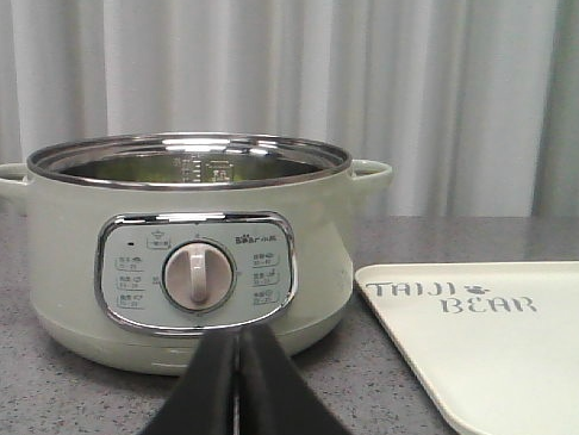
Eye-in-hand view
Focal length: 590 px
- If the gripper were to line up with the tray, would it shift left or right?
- right
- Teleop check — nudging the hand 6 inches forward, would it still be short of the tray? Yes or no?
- yes
